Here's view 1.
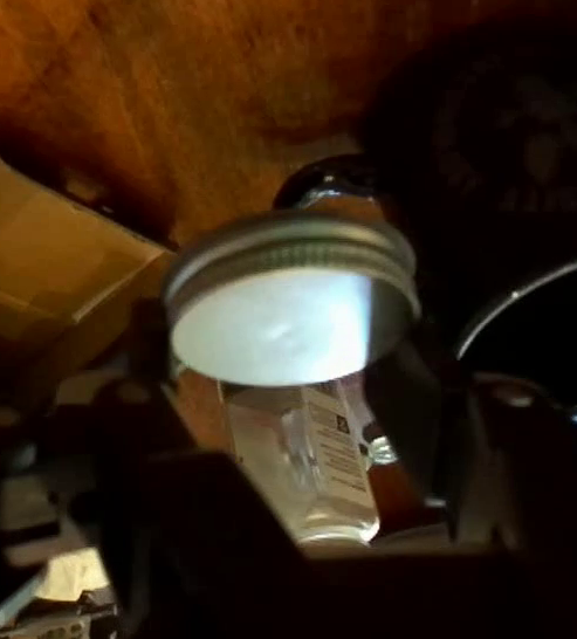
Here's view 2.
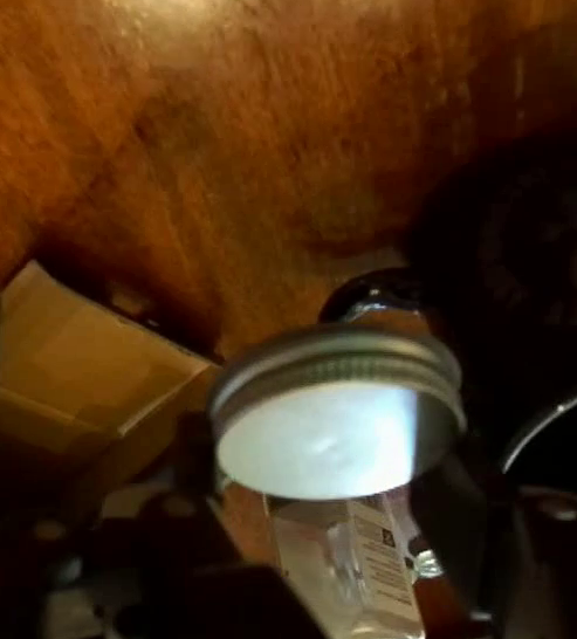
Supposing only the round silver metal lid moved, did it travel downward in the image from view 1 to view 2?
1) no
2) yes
2
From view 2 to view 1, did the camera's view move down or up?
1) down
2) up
1
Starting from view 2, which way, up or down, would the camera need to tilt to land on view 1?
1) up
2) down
2
